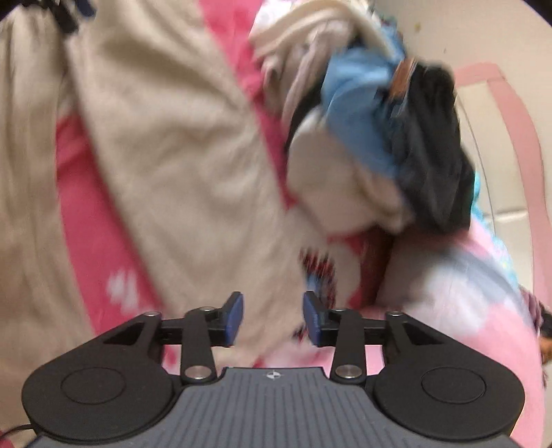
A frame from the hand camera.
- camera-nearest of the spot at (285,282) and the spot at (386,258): The spot at (285,282)
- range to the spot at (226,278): 26.5 centimetres
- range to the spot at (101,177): 19.2 centimetres
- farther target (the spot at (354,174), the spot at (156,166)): The spot at (354,174)
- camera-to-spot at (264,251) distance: 30.5 centimetres
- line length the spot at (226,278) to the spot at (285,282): 8.5 centimetres
